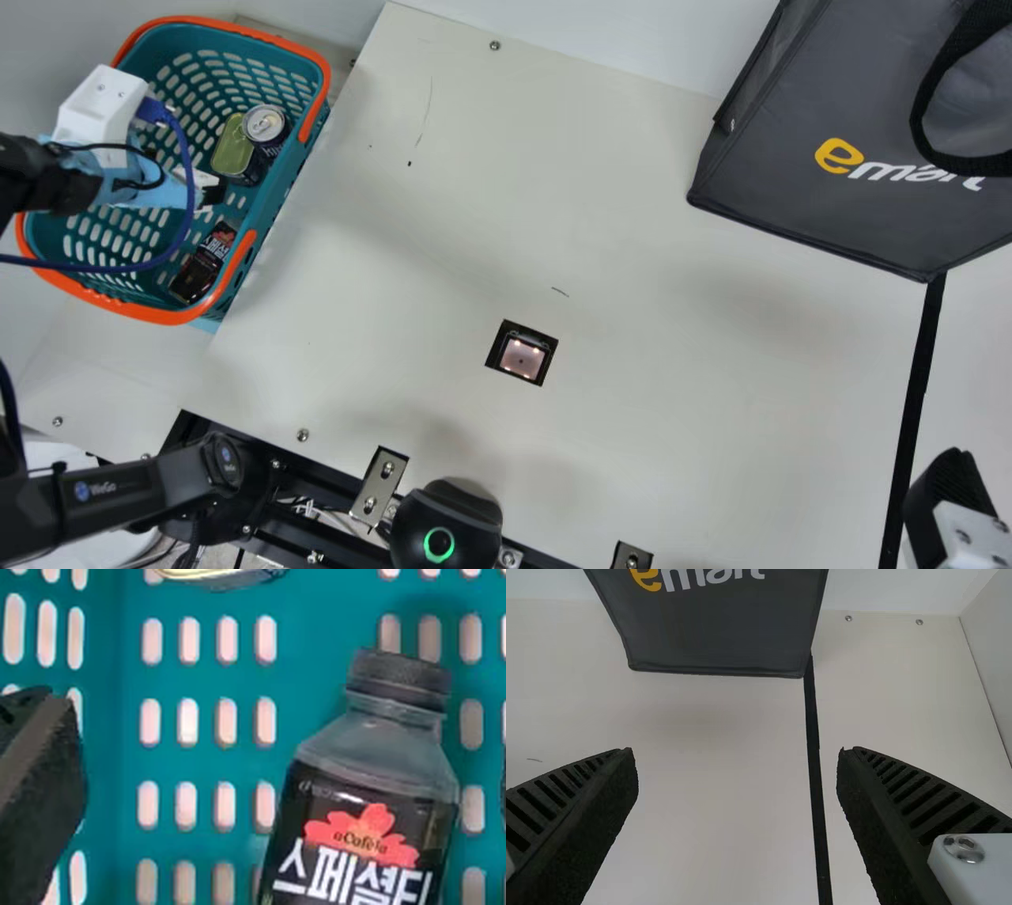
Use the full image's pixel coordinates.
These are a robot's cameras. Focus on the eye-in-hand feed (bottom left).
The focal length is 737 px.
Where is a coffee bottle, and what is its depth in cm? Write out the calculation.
Pixel: (347, 889)
Edges: (264, 862), (438, 902)
Size in pixels = sqrt((438 - 264)^2 + (902 - 862)^2) = 179 px
Physical size ≈ 6.3 cm
Distance = focal length * physical size / size in pixels = 737 * 6.3 / 179 = 25.9 cm
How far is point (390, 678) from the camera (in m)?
0.272
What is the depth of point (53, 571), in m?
0.295
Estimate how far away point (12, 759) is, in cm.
9.9
